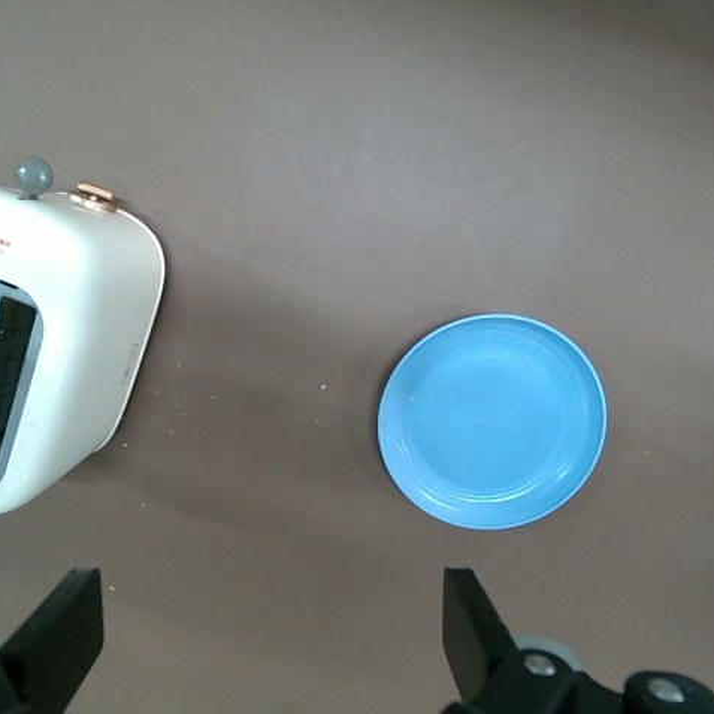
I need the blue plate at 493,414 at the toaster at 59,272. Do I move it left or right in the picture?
left
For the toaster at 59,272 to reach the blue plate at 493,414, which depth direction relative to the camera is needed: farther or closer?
farther
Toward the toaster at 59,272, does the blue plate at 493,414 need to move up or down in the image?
up
